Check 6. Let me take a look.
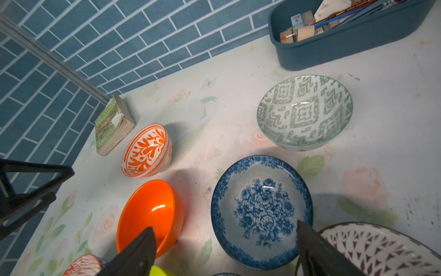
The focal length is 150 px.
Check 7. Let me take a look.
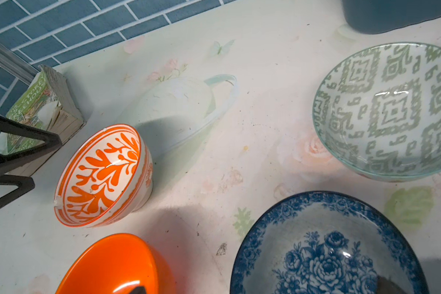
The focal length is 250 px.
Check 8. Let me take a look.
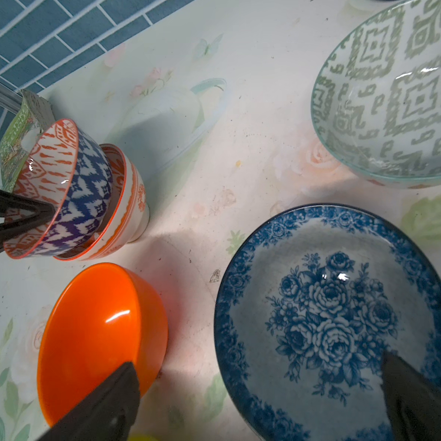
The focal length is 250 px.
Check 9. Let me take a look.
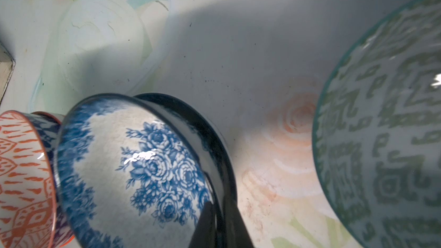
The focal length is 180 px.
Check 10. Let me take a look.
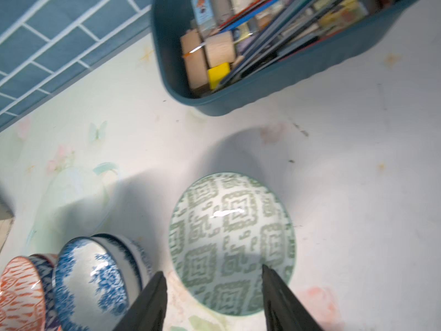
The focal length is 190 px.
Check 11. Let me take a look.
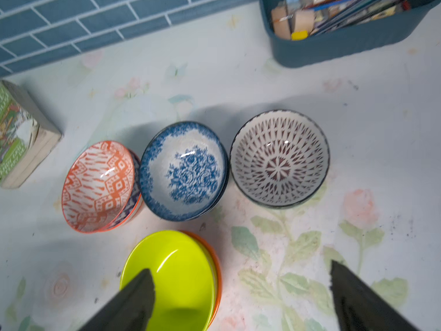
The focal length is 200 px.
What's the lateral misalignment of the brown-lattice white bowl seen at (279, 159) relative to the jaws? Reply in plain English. To line the gripper up with the brown-lattice white bowl seen at (279, 159), it needs to move 6cm right.
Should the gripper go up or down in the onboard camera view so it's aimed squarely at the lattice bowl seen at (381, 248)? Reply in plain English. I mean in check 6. In the wrist camera image, pointing straight at the lattice bowl seen at (381, 248) requires the gripper to move down.
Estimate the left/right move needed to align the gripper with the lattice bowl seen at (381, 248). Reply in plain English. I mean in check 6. Measured left/right from the fingertips, the lattice bowl seen at (381, 248) sits 14cm right.
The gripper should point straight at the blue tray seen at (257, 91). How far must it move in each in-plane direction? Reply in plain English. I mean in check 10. Lining the jaws up with the blue tray seen at (257, 91) requires a translation of 5cm right and 7cm up.
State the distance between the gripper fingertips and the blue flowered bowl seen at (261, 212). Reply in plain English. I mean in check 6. The distance separating the blue flowered bowl seen at (261, 212) from the fingertips is 14cm.
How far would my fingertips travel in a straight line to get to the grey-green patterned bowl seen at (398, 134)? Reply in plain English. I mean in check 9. Distance from the fingertips to the grey-green patterned bowl seen at (398, 134): 12cm.
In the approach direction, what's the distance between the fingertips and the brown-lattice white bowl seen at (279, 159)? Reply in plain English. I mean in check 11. For the fingertips to be even with the brown-lattice white bowl seen at (279, 159), the arm must advance 19cm.
